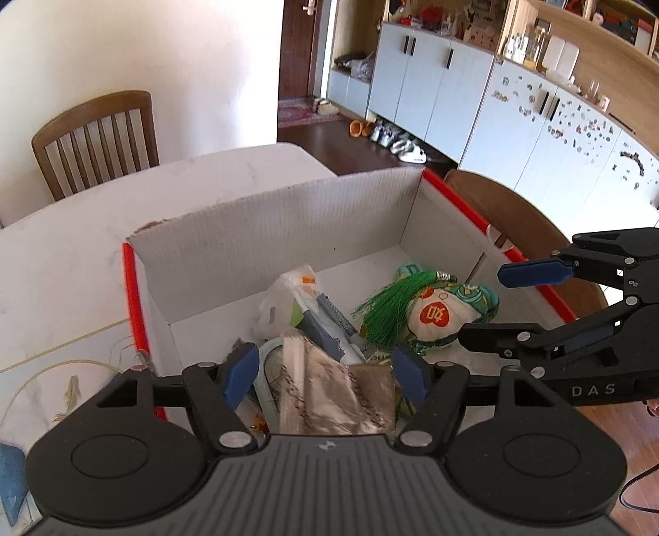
Point [134, 254] vs point [277, 240], which is nearer the lens? Tell me briefly. -> Point [134, 254], I think.
Is the gap between the camera and point [167, 385] smaller than 4cm? -> No.
Using depth, how far is point [134, 254] from point [214, 259]? Use centimeters. Tell me briefly. -> About 7.2cm, straight-line.
Depth to the box at pixel [268, 231], please. Use centimeters. Tell me briefly. -> It's 25.9cm away.
So which is further, point [430, 456] or point [214, 259]? Tell me briefly. -> Point [214, 259] is farther.
Is point [369, 297] nearer the camera than point [482, 252], or is it the reverse? Tell me briefly. -> Point [482, 252], by the look of it.
